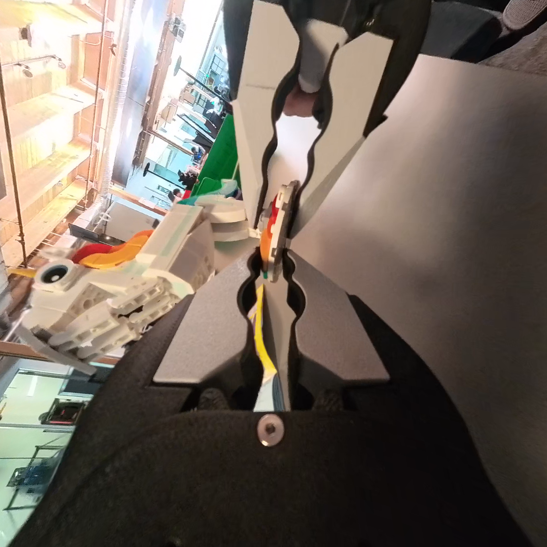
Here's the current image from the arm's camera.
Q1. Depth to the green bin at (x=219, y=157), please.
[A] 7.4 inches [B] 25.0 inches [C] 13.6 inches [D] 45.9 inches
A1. [B]

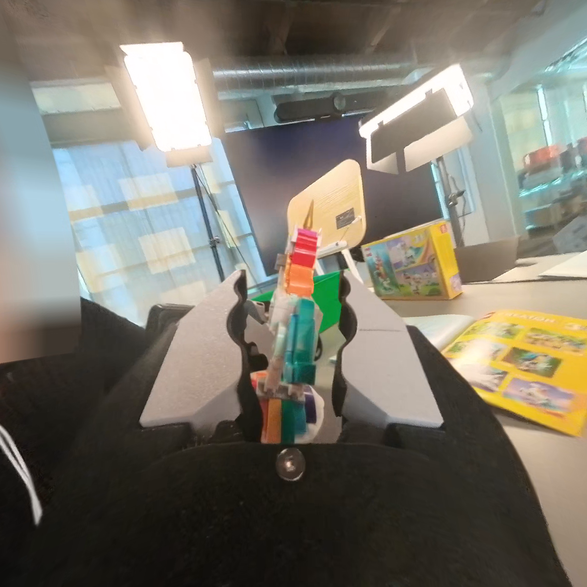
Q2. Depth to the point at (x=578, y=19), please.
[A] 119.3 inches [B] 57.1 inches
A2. [A]

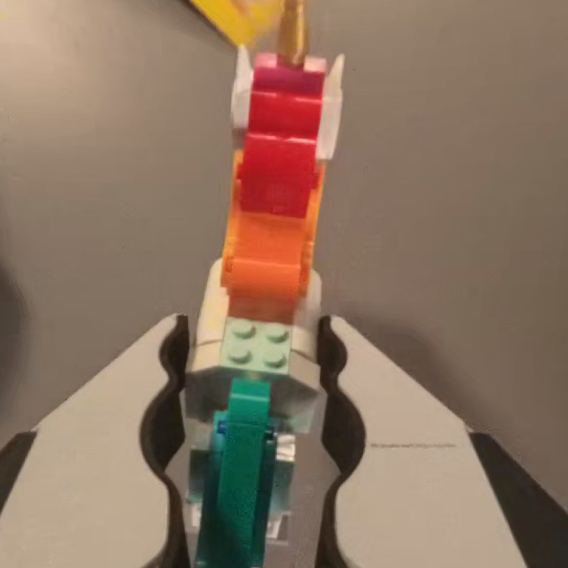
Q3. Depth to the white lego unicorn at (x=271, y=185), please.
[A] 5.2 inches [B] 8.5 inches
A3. [A]

